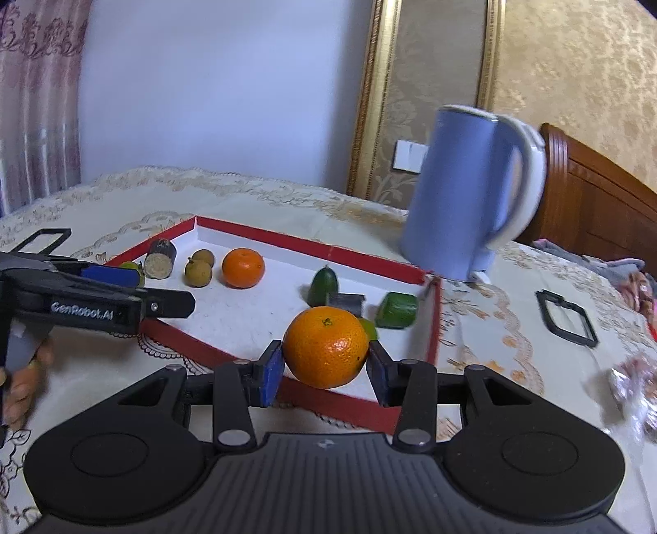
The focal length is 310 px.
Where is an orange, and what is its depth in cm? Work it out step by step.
Location: (325, 341)
Edges: (283, 338), (365, 357)
Size in pixels = sqrt((365 - 283)^2 + (357 - 338)^2) = 84 px
Actual size ≈ 3.7 cm
Depth = focal length * actual size / size in pixels = 310 * 3.7 / 84 = 13.7 cm
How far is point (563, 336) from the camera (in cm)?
29.7
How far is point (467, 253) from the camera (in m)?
0.378
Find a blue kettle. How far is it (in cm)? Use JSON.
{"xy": [464, 212], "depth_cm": 36.0}
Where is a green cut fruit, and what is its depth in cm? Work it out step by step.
Location: (398, 310)
Edges: (378, 308), (416, 313)
Size in pixels = sqrt((416 - 378)^2 + (313 - 308)^2) = 38 px
Actual size ≈ 3.6 cm
Depth = focal length * actual size / size in pixels = 310 * 3.6 / 38 = 29.4 cm
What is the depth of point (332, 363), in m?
0.124
